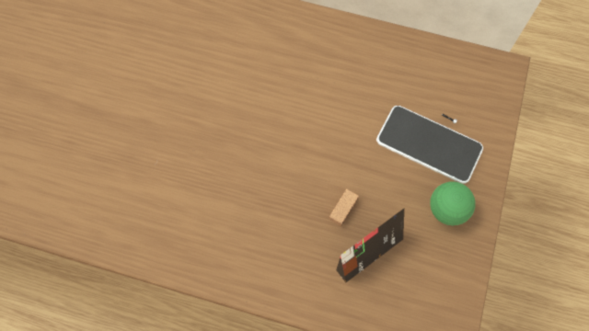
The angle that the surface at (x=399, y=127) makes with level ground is 0°.
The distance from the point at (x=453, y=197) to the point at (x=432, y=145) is 12.1 cm.
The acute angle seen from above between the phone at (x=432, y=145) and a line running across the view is 28°.
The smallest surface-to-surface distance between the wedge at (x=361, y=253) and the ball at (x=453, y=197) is 5.4 cm.
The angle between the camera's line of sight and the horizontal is 69°.
